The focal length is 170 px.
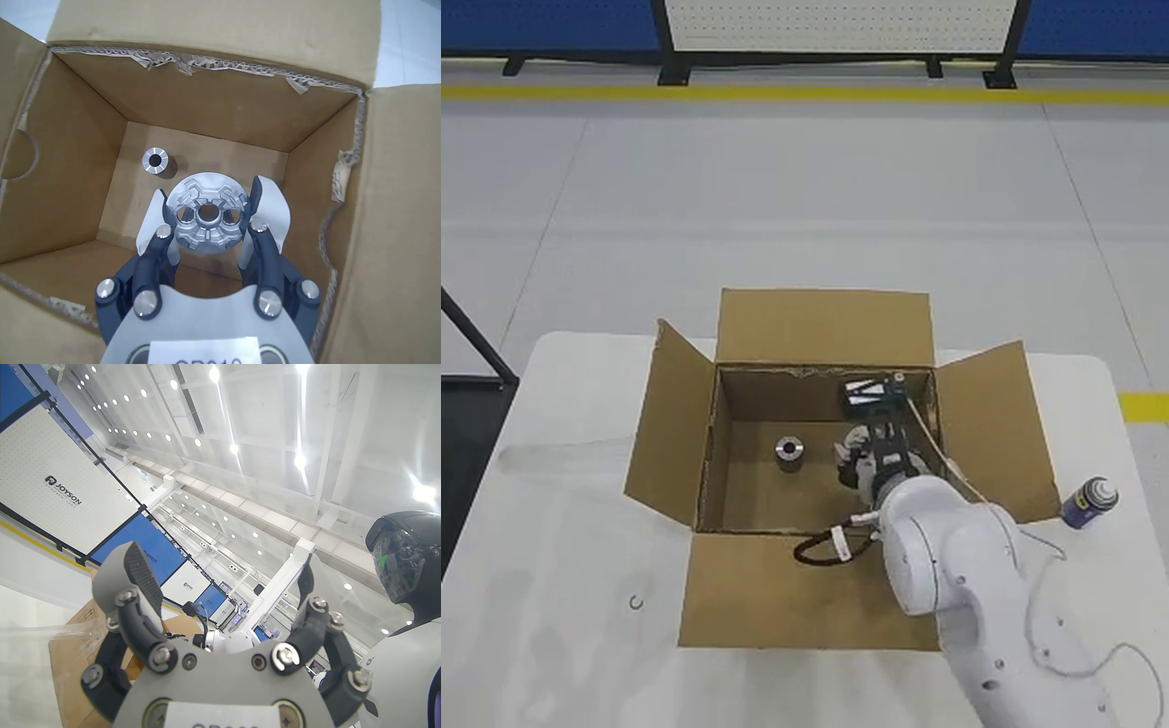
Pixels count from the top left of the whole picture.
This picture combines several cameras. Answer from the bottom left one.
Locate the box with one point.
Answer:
(79,625)

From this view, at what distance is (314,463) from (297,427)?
1691 millimetres

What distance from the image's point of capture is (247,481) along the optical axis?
10039 millimetres

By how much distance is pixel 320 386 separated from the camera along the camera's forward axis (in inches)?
197.41

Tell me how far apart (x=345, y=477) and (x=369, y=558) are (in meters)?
3.85

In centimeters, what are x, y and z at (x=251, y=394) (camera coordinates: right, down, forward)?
(108.8, -637.9, 660.2)

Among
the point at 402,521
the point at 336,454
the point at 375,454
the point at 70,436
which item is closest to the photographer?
the point at 402,521

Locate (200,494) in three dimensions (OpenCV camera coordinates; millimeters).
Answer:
(-1803, -3912, 12428)

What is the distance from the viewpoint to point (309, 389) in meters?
5.27

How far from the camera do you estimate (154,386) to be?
27.251ft

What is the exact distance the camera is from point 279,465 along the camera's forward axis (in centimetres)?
830.9

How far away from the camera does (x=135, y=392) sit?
9.38m

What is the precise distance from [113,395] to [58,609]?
1614.2cm

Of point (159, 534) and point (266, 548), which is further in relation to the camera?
point (266, 548)

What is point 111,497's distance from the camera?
2.12m

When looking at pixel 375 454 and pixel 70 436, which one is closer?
pixel 70 436

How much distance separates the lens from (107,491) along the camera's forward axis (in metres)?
2.05

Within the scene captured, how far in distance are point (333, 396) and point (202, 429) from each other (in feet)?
22.45
